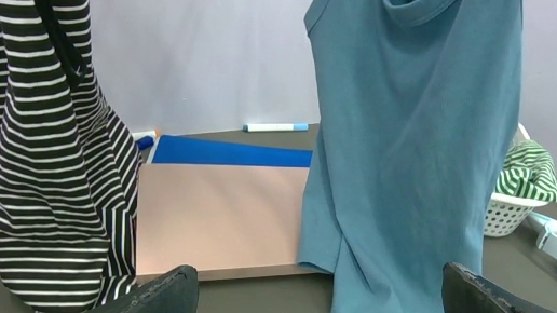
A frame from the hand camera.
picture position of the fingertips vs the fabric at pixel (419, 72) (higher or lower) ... lower
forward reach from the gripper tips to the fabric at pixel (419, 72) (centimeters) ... 24.5
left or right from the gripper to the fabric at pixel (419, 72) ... right
